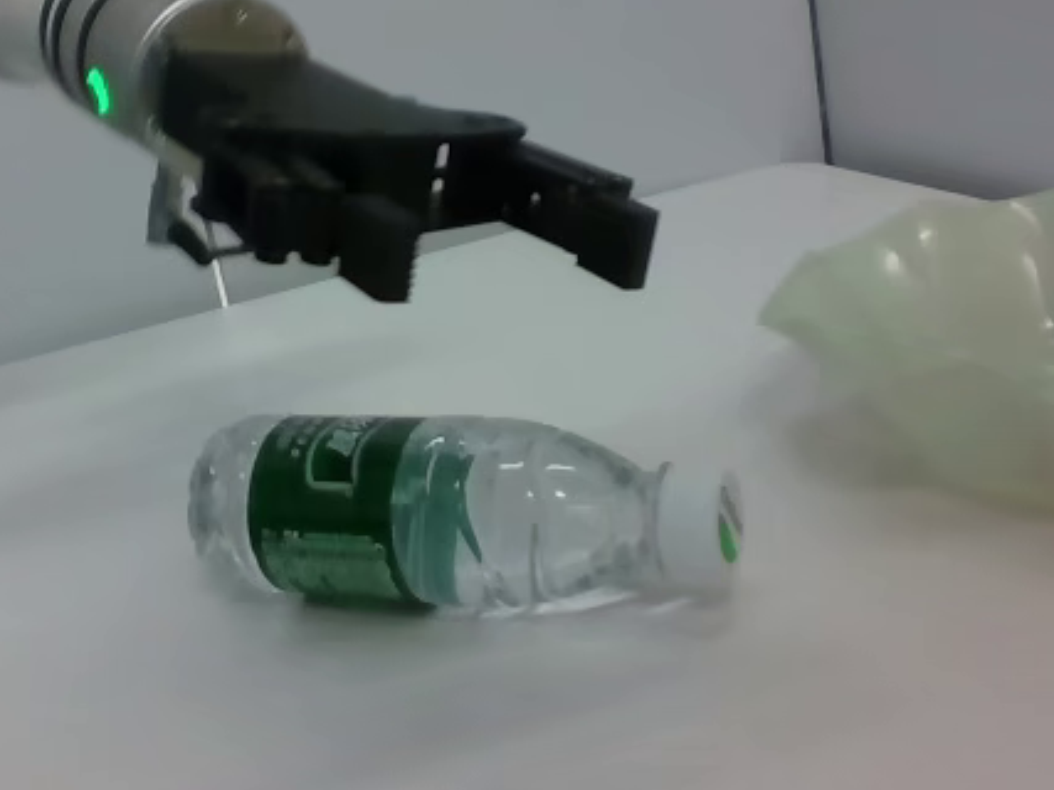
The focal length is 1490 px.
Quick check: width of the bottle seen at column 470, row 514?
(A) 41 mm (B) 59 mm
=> (B) 59 mm
